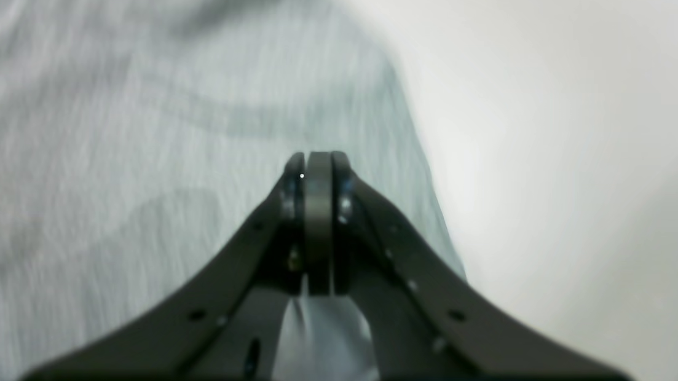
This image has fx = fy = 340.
pixel (589, 304) further than 90 mm from cam
yes
the cloth at (106, 160) further than 80 mm from cam
yes
pixel (523, 157) further than 500 mm from cam
no
pixel (539, 322) further than 90 mm from cam
yes
pixel (442, 90) further than 520 mm from cam
no
pixel (184, 166) further than 80 mm from cam
yes
